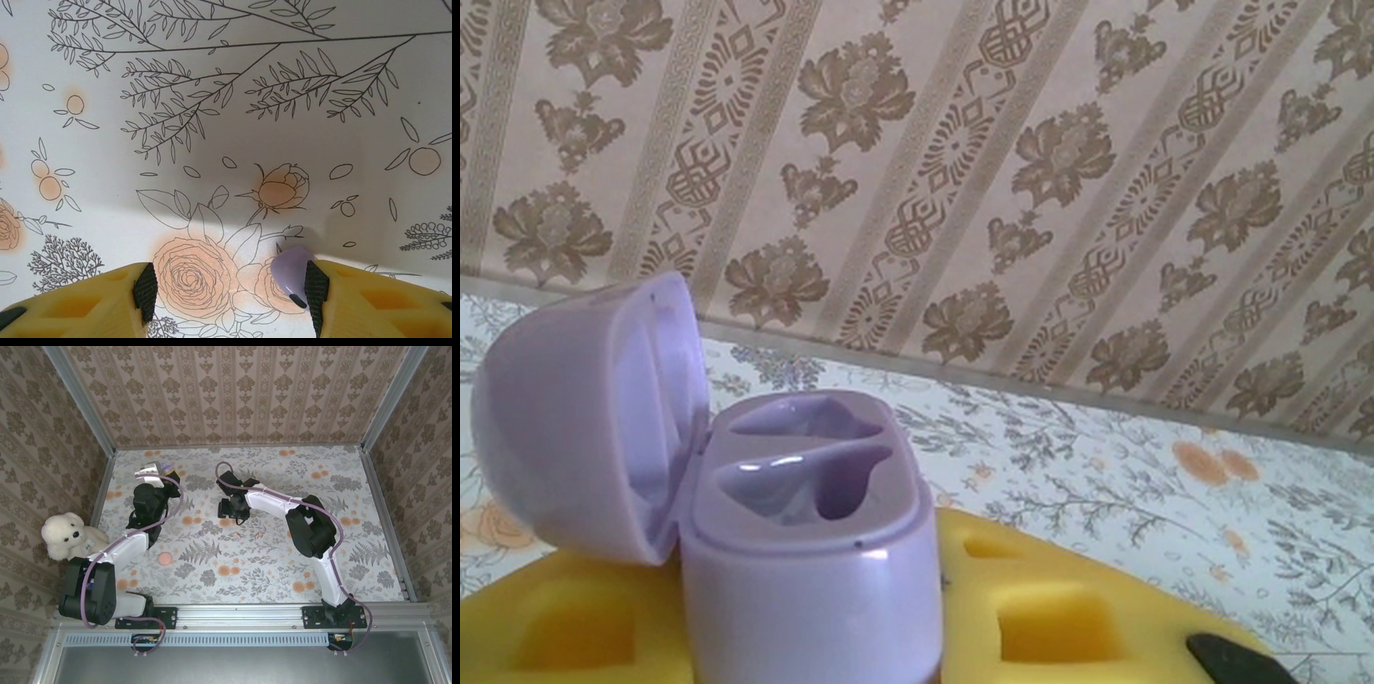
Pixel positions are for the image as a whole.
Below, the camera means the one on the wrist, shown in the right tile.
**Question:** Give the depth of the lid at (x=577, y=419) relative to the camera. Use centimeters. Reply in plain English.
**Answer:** The lid at (x=577, y=419) sits 6.3 cm from the camera.

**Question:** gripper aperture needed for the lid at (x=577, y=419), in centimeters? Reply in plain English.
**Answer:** The lid at (x=577, y=419) is approximately 2.3 cm in width.

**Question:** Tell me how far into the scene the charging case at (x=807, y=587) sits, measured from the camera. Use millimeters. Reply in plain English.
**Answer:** Seen from the camera, the charging case at (x=807, y=587) lies at a depth of 58 mm.

